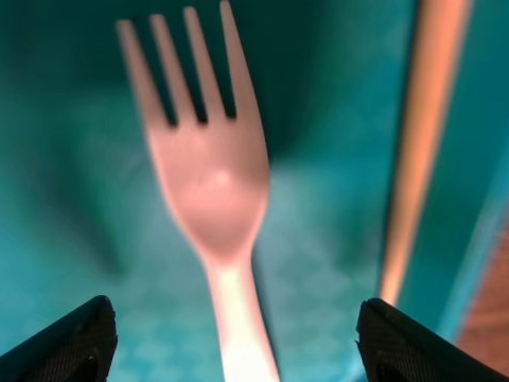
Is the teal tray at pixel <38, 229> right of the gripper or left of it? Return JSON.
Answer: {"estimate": "left"}
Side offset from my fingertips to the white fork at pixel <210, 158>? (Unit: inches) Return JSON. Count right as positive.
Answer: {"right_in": -0.2}
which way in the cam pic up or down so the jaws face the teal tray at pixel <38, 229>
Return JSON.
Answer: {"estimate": "up"}
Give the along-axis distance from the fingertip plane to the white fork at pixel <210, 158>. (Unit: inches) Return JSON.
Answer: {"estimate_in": 0.2}
